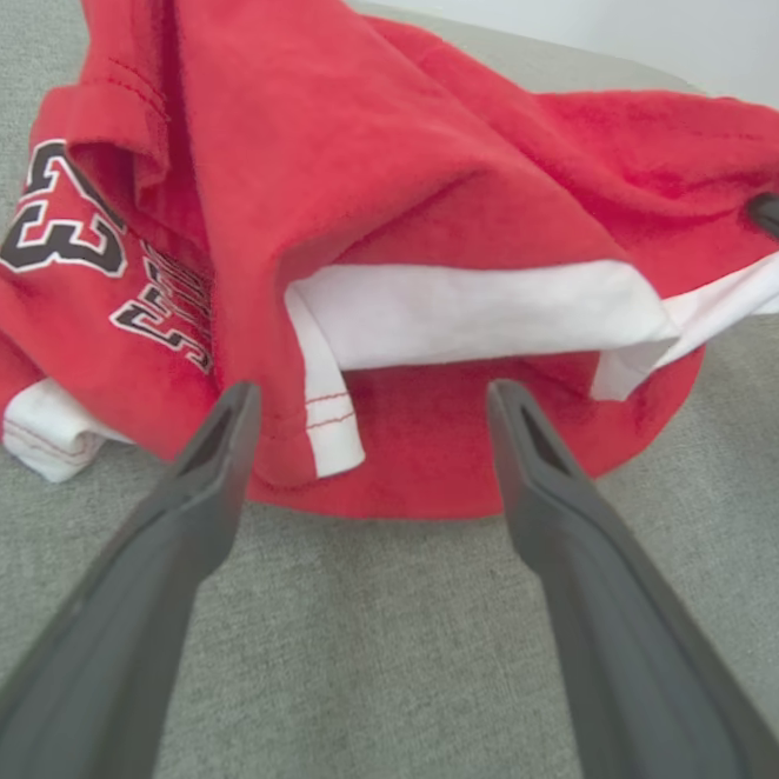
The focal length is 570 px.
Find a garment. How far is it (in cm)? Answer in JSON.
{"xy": [348, 227], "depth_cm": 10.5}
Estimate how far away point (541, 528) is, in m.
0.077
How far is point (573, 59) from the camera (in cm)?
47.8
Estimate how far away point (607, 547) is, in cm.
6.8
